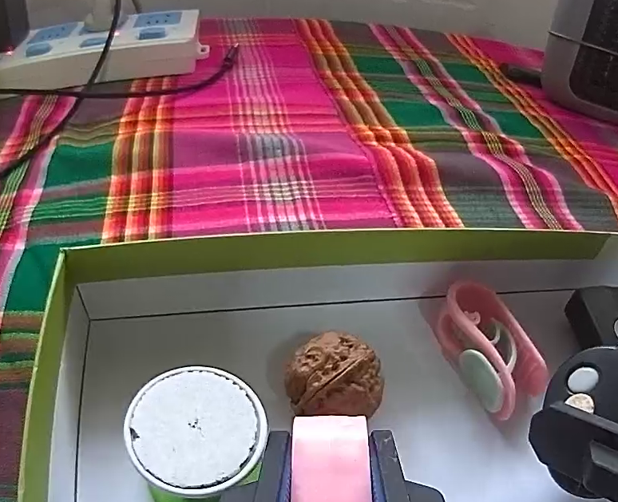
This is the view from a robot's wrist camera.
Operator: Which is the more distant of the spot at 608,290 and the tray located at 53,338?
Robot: spot at 608,290
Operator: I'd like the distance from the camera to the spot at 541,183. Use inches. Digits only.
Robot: 9.9
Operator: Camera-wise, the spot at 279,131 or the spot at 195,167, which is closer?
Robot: spot at 195,167
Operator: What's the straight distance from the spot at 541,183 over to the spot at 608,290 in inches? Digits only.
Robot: 3.9
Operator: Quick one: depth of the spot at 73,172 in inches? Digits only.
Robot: 8.8
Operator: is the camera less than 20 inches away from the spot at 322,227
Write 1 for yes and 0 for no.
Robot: 1
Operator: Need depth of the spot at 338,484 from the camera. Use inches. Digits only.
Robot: 3.7
